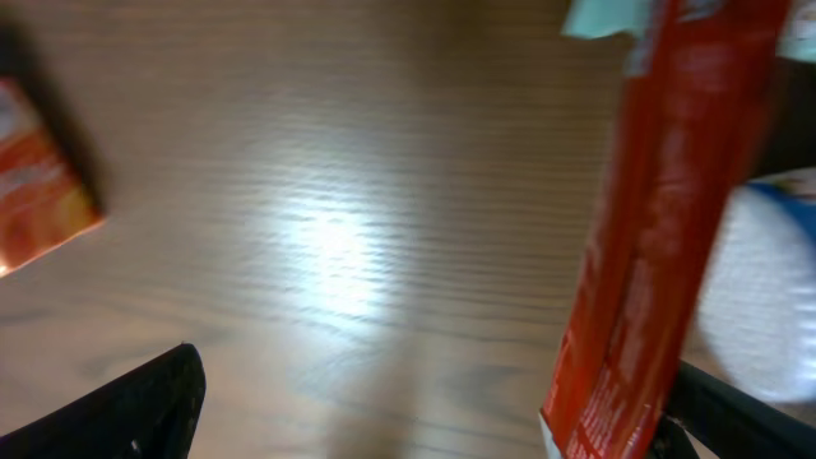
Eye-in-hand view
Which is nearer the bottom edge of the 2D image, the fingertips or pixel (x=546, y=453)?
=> Pixel (x=546, y=453) is nearer the bottom of the 2D image than the fingertips.
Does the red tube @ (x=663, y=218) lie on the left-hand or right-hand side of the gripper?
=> My answer: right.
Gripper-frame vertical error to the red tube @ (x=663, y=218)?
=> Moving 42 mm up aligns it.
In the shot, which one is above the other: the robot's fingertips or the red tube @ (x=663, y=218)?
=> In the shot, the red tube @ (x=663, y=218) is above the robot's fingertips.
